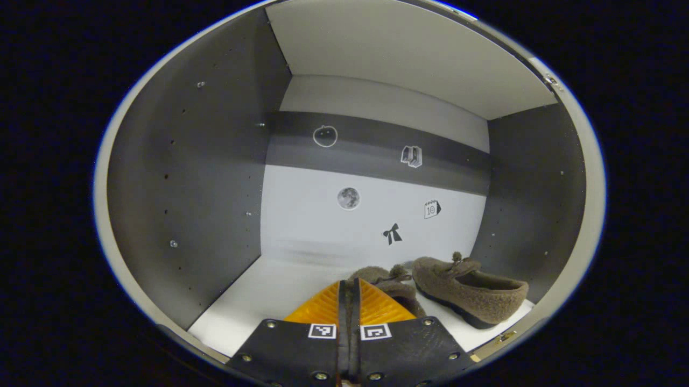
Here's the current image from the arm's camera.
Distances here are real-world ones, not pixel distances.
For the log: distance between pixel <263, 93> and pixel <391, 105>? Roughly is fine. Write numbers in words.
Twenty-one centimetres
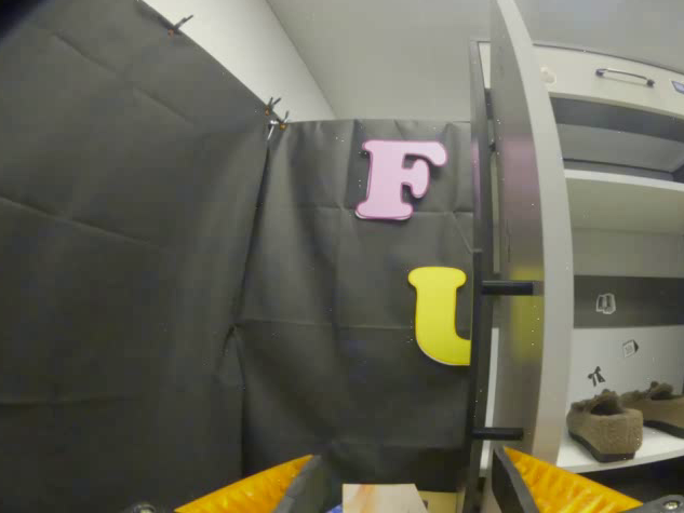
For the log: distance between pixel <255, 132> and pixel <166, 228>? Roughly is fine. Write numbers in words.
Sixty-one centimetres
